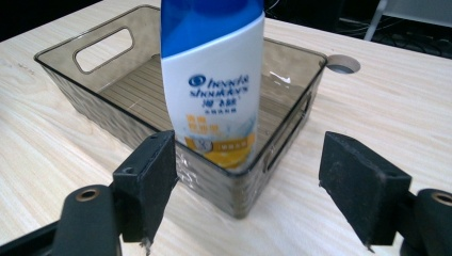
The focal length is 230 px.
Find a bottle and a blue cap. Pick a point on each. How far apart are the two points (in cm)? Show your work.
Bottle: pixel (212, 29), depth ≈ 11.1 cm
Blue cap: pixel (198, 20), depth ≈ 11.0 cm
Difference across the image ≈ 0.8 cm
Depth difference = 11.1 - 11.0 = 0.1 cm
Distance = √(difference across the image² + depth difference²) = √(0.8² + 0.1²) = 0.8 cm
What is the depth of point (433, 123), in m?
0.253
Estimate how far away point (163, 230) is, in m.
0.195
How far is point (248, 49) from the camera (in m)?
0.118
